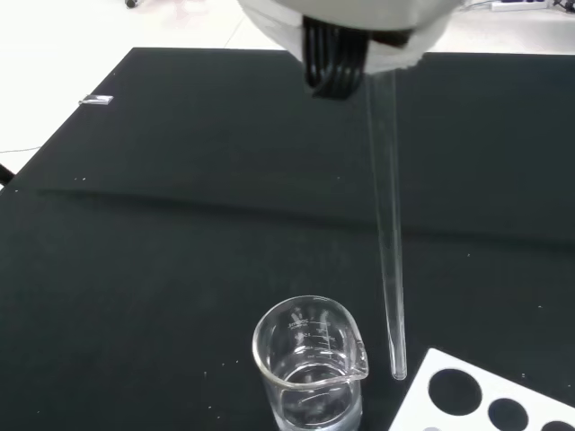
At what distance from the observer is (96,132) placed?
722 millimetres

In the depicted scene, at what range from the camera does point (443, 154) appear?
24.07 inches

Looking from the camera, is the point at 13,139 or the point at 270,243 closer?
the point at 270,243

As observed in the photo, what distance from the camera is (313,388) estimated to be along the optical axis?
1.057 ft

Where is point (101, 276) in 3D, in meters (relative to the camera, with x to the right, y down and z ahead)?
(-0.184, 0.059, 0.541)

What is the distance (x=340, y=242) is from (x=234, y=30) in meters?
2.341

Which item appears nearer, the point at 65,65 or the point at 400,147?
the point at 400,147

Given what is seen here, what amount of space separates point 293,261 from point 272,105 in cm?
27.3

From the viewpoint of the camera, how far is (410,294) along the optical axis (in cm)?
48.4

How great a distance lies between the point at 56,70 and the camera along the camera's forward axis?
8.083ft

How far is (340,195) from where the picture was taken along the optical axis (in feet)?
1.915

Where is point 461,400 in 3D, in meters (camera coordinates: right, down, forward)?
(0.102, 0.110, 0.330)

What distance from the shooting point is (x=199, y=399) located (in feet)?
1.432

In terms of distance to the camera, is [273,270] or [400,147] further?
[400,147]

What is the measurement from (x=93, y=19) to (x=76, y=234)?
2640 millimetres

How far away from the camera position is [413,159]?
0.611m

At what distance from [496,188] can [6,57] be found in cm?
266.7

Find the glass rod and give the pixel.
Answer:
(387, 224)
